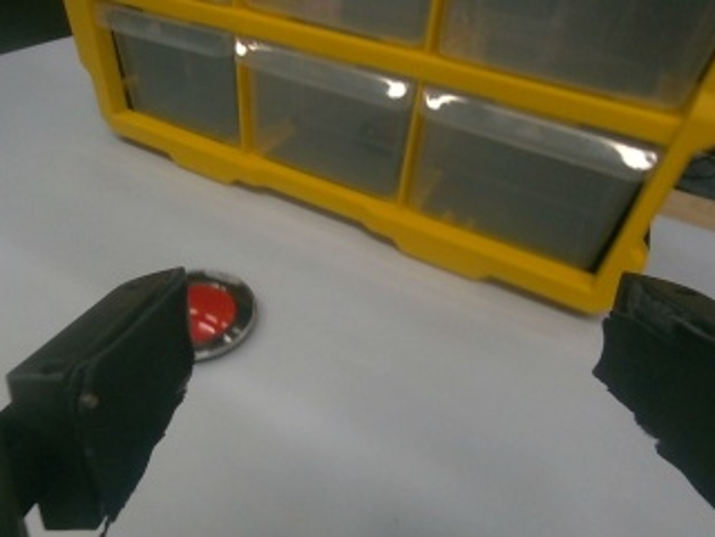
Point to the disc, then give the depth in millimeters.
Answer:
(213, 314), 252 millimeters

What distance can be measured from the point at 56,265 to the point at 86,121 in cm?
19.3

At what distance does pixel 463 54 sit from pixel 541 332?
15.5 cm

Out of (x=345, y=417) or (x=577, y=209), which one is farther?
(x=577, y=209)

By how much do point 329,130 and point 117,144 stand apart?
0.197 metres

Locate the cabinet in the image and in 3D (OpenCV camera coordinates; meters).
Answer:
[456,146], at (0.055, -0.067, 0.270)

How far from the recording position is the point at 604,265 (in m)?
0.261

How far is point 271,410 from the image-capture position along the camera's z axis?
223 millimetres

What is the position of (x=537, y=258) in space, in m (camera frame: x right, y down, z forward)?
(0.105, -0.006, 0.285)

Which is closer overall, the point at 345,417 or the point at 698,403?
the point at 698,403

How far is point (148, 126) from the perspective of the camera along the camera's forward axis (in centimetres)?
36.6

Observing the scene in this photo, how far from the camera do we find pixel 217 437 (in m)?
0.211

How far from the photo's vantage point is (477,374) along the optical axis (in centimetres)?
25.0

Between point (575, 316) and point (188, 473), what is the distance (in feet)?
0.737

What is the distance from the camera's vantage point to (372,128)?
0.949ft

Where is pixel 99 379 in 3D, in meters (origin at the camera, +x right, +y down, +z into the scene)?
(-0.033, 0.014, 0.062)

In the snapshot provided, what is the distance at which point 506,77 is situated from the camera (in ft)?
0.772

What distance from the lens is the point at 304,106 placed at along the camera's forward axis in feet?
0.997

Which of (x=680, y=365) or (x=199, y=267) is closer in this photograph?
(x=680, y=365)
